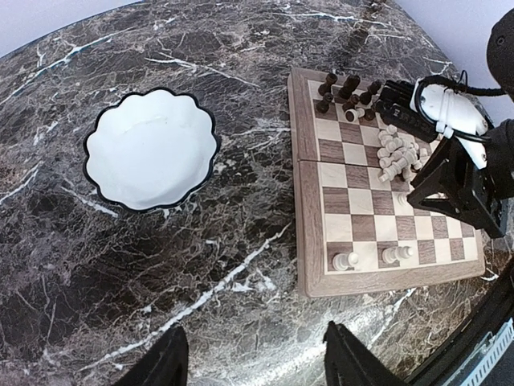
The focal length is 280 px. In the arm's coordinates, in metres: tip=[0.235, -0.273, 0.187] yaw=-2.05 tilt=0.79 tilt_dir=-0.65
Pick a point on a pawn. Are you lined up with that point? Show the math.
Pawn: at (331, 80)
Going straight down, the gripper lands at: (225, 312)
Error right in the picture ≈ 0.117 m
Error up in the picture ≈ 0.255 m
Picture right, in the arm's axes = (cos(yaw), sin(yaw)) = (cos(-2.05), sin(-2.05)) = (-0.461, -0.887)
Picture up, in the arm's axes = (-sin(yaw), cos(yaw)) = (0.887, -0.461)
Move = error right × picture right + error up × picture up = 0.117 × (-0.461, -0.887) + 0.255 × (0.887, -0.461) = (0.172, -0.221) m
New position = tip + move = (0.235, -0.273) + (0.172, -0.221) = (0.407, -0.494) m
Distance to move = √(0.172² + (-0.221)²) = 0.280 m
Lined up (within 0.02 m)? 0.280 ≥ 0.02, so no
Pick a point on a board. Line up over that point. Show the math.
Board: at (348, 212)
Going straight down, the gripper lands at: (225, 312)
Error right in the picture ≈ 0.128 m
Error up in the picture ≈ 0.098 m
Picture right, in the arm's axes = (cos(yaw), sin(yaw)) = (cos(-2.05), sin(-2.05)) = (-0.461, -0.887)
Picture up, in the arm's axes = (-sin(yaw), cos(yaw)) = (0.887, -0.461)
Move = error right × picture right + error up × picture up = 0.128 × (-0.461, -0.887) + 0.098 × (0.887, -0.461) = (0.028, -0.159) m
New position = tip + move = (0.235, -0.273) + (0.028, -0.159) = (0.263, -0.432) m
Distance to move = √(0.028² + (-0.159)²) = 0.161 m
Lined up before the move (within 0.02 m)? 0.161 ≥ 0.02, so no
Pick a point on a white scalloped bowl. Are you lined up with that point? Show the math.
White scalloped bowl: at (152, 146)
Going straight down, the gripper lands at: (225, 312)
Error right in the picture ≈ -0.085 m
Error up in the picture ≈ 0.172 m
Picture right, in the arm's axes = (cos(yaw), sin(yaw)) = (cos(-2.05), sin(-2.05)) = (-0.461, -0.887)
Picture up, in the arm's axes = (-sin(yaw), cos(yaw)) = (0.887, -0.461)
Move = error right × picture right + error up × picture up = -0.085 × (-0.461, -0.887) + 0.172 × (0.887, -0.461) = (0.192, -0.004) m
New position = tip + move = (0.235, -0.273) + (0.192, -0.004) = (0.427, -0.277) m
Distance to move = √(0.192² + (-0.004)²) = 0.192 m
Lined up (within 0.02 m)? 0.192 ≥ 0.02, so no
